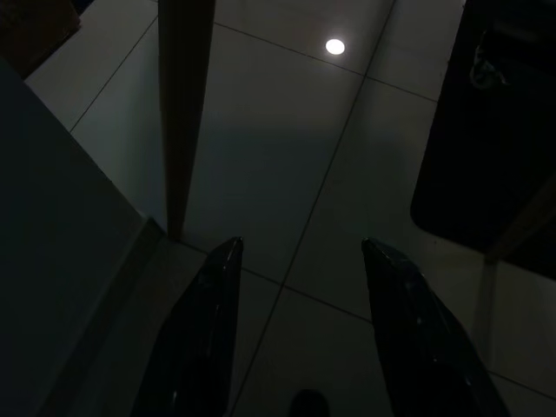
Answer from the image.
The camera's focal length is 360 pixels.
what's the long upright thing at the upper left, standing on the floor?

a wooden leg or post

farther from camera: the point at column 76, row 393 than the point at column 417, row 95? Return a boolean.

false

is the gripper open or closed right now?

it's open

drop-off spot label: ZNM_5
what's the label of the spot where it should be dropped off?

ZNM_5

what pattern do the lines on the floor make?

thin dark lines cross each other to form a grid of large tiles.

